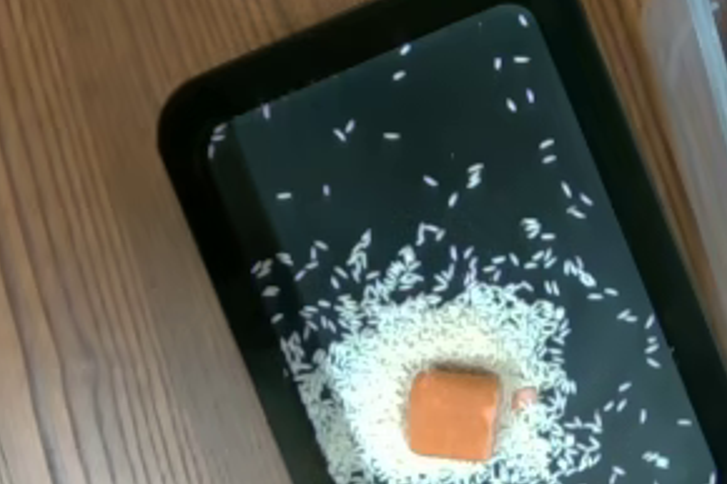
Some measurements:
Operator: The orange cube: how wide in centimetres? Reply in plain English.
Robot: The orange cube: about 4.0 centimetres.
Operator: How far into the scene is the black tray, counting from the camera in centimetres? Reply in plain English.
Robot: Estimated at 38.0 centimetres.
